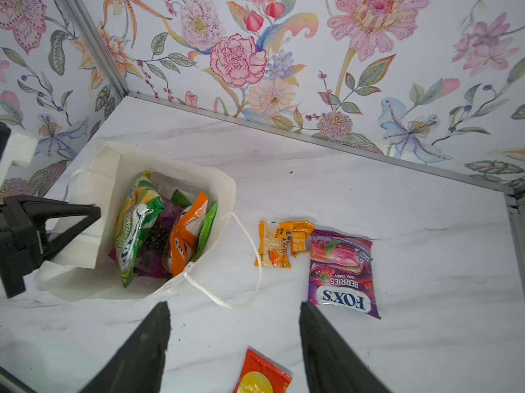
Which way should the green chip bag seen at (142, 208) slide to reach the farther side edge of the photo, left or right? Right
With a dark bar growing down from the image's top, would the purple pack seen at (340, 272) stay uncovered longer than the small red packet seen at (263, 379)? No
